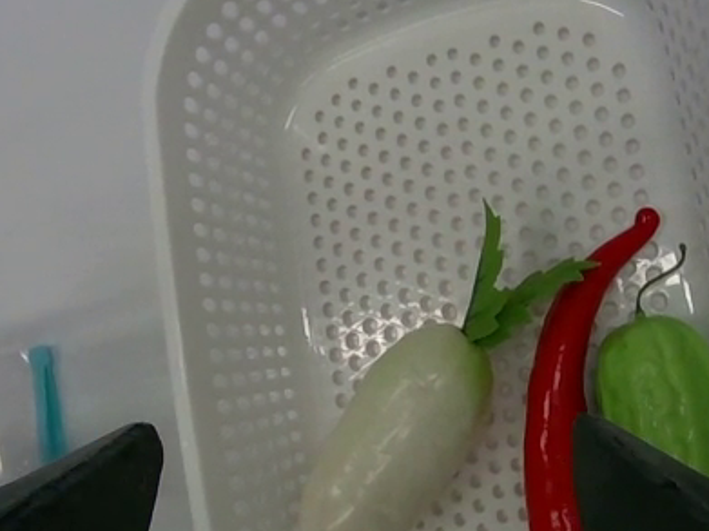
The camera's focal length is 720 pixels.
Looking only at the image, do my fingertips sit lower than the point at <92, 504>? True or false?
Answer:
False.
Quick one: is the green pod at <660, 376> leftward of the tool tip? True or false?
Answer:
false
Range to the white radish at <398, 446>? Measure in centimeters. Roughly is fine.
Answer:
I'd estimate 31 centimeters.
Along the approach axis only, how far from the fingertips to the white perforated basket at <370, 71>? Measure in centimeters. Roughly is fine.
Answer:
26 centimeters.
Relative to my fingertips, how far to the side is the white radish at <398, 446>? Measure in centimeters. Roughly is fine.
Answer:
Should be 1 centimeter to the right.
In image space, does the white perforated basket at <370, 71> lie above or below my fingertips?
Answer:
The white perforated basket at <370, 71> appears above the fingertips in the photo.
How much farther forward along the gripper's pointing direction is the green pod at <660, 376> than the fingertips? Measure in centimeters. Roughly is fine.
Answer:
The green pod at <660, 376> is 9 centimeters ahead.
